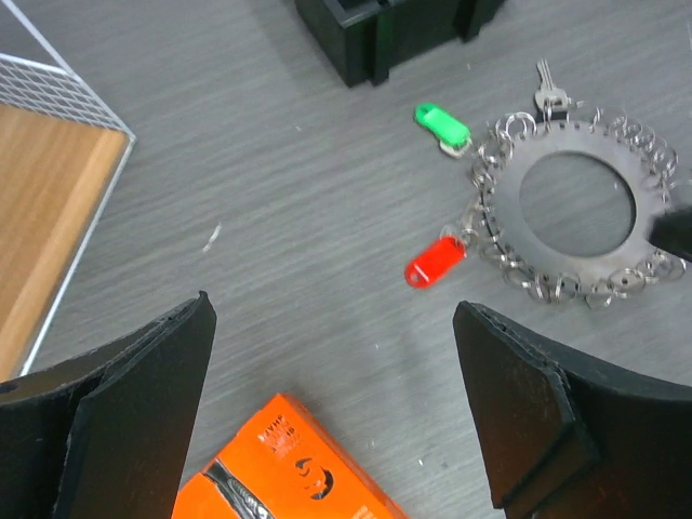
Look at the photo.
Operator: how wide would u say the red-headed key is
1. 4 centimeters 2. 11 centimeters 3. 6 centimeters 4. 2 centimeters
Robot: 4
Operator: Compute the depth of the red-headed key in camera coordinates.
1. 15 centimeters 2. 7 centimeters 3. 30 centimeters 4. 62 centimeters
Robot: 3
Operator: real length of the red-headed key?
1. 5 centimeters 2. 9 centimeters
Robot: 1
